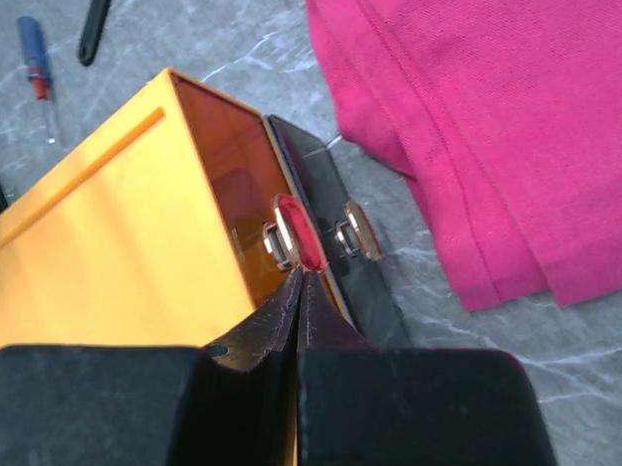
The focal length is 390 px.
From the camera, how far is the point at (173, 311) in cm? 16.0 centimetres
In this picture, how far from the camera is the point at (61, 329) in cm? 19.7 centimetres
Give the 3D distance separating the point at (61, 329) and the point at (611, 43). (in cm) 30.2 centimetres
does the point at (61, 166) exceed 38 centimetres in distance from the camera No
